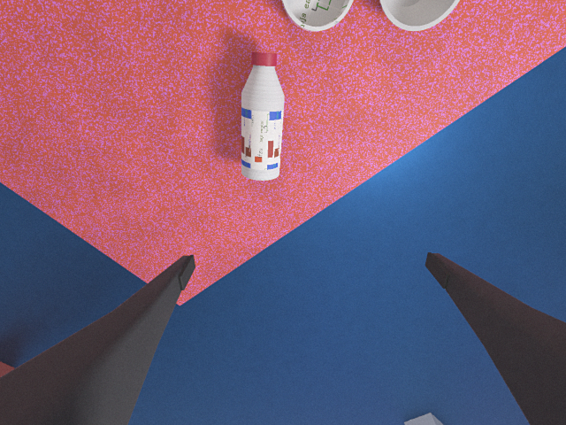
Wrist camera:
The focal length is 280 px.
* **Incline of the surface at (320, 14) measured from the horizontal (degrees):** 0
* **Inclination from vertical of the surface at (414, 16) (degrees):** 36
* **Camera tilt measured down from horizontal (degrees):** 60
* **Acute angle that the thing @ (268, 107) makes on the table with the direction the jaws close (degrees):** 85
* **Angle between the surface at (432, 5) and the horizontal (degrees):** 54
